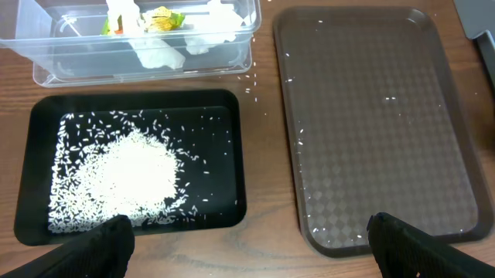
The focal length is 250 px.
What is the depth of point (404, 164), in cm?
39.0
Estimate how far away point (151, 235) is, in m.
0.333
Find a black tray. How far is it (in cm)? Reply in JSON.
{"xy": [225, 108], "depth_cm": 38.6}
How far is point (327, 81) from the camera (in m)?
0.416
